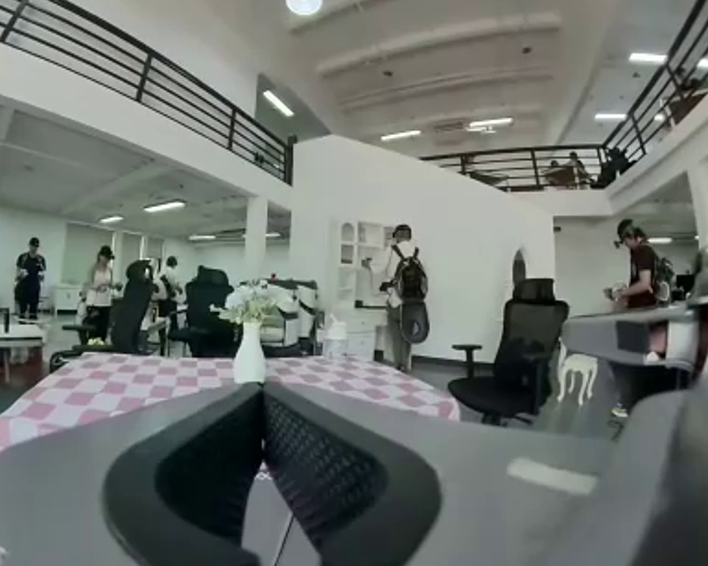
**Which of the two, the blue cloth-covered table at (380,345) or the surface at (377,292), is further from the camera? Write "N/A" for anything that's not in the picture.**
N/A

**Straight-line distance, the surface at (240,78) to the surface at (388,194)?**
2.66 meters

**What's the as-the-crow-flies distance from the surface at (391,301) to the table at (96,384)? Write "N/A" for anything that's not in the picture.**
2.99 meters

